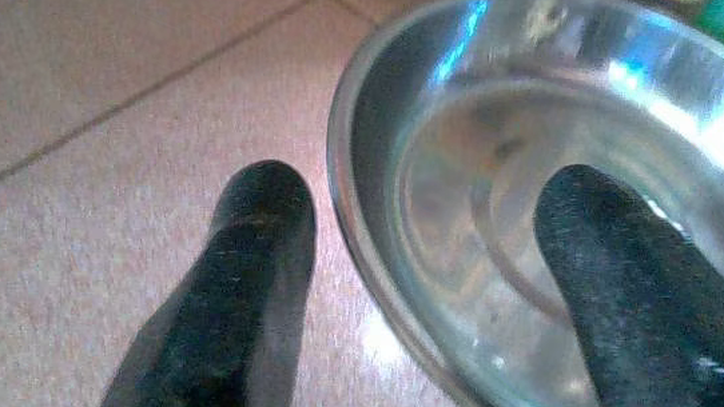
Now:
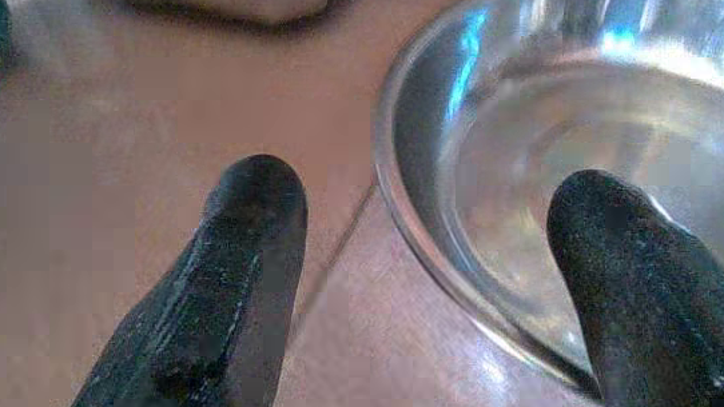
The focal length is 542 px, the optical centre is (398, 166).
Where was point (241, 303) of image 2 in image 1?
on the gripper
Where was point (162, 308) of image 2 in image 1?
on the gripper
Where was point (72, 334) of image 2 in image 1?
out of view
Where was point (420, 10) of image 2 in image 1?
out of view
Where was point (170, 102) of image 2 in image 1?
out of view
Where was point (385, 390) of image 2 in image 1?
out of view
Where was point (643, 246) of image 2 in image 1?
on the gripper
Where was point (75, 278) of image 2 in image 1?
out of view
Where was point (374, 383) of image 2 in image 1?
out of view
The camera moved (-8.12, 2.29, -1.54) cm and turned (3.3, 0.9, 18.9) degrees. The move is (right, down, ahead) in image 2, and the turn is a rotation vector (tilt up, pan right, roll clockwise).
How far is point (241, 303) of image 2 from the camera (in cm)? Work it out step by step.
In image 1: it moves with the camera, so can't triangulate
Estimated depth ≈ 6.4 cm
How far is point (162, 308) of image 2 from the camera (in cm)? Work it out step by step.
In image 1: it moves with the camera, so can't triangulate
Estimated depth ≈ 6.4 cm
